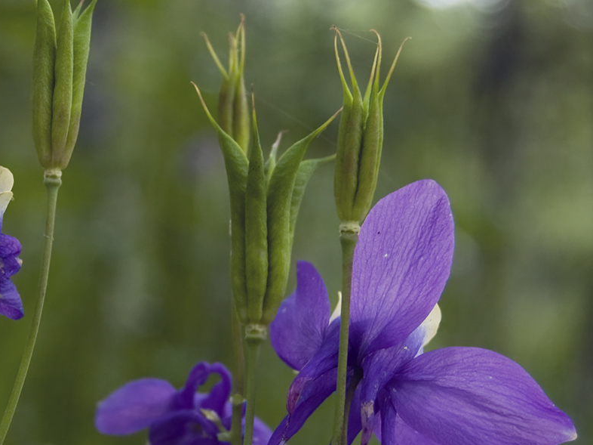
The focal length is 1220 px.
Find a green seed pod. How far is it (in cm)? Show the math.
Pixel: (235, 210)
Endpoints: (195, 84), (245, 323)
Apparent size = √((245 - 195)² + (323 - 84)²) = 244 px
True size ≈ 2.9 cm
Distance = focal length · true size / apparent size = 1220 · 2.9 / 244 = 14.5 cm
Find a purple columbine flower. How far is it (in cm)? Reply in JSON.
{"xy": [396, 365], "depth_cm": 14.8}
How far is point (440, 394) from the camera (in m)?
0.146
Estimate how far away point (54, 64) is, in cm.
14.4
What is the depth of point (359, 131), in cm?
13.8
